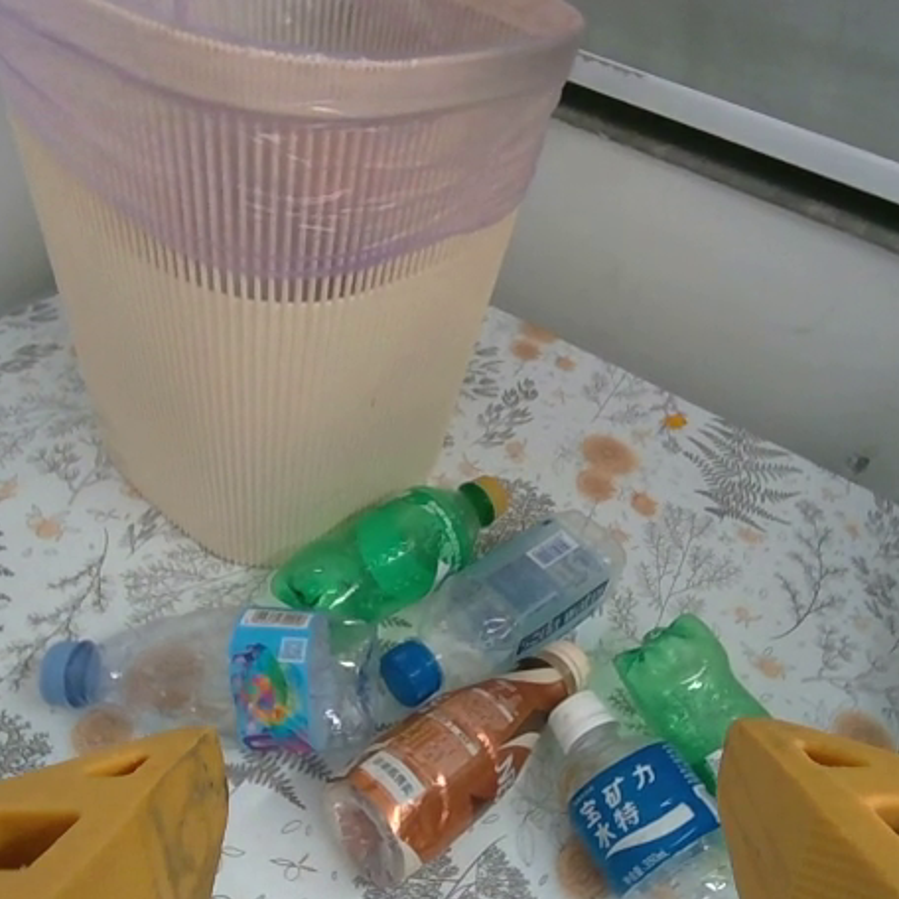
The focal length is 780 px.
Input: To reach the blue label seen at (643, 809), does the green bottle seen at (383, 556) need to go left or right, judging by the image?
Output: Right.
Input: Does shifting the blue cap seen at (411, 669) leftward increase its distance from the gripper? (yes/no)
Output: Yes.
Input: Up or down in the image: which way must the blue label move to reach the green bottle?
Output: Up.
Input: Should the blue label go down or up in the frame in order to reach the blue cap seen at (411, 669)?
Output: Up.
